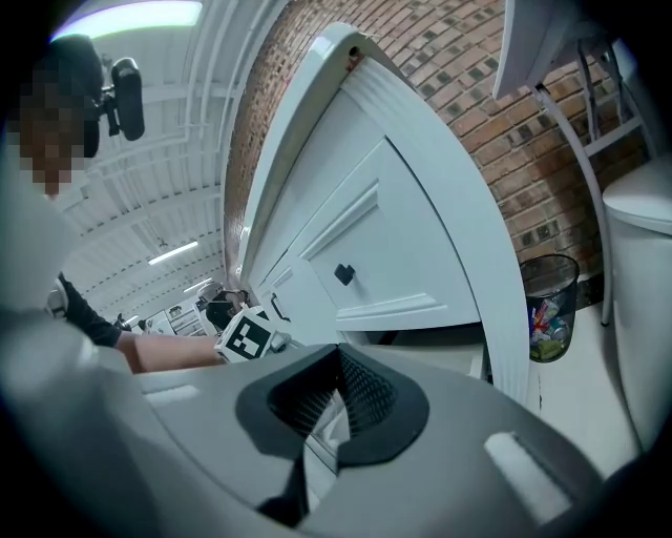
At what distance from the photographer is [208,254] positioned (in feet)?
12.775

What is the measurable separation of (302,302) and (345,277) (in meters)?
0.227

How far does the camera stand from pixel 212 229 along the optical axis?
333.8 centimetres

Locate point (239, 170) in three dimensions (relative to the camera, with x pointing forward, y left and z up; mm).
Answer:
(1480, 1125, 1103)

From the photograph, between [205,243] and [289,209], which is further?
[205,243]

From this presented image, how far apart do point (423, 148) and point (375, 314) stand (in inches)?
8.98

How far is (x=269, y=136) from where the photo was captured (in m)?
0.192

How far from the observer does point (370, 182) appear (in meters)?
0.164

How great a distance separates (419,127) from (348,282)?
0.210 meters

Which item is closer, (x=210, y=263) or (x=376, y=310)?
(x=376, y=310)

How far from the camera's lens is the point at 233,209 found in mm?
2075

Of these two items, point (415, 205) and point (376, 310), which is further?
point (376, 310)

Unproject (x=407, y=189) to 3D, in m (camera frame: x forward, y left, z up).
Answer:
(0.141, -0.069, 0.077)

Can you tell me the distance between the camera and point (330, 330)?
381 millimetres

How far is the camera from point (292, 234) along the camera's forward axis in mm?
323

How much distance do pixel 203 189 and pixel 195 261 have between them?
8.459ft

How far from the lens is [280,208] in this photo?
0.315 metres

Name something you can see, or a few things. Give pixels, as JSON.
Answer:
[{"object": "waste bin", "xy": [549, 304]}, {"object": "brick wall", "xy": [471, 74]}]
